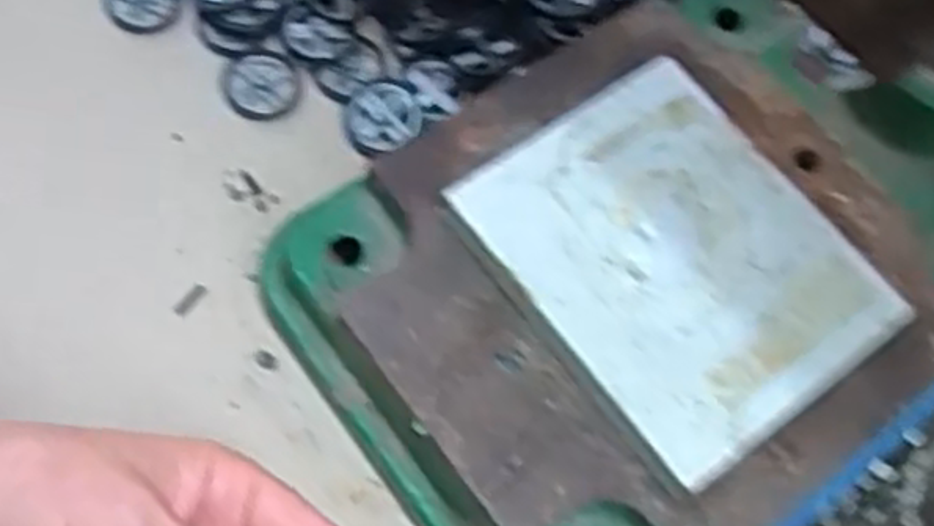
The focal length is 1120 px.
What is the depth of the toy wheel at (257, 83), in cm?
40.0
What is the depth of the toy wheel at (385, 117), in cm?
39.1
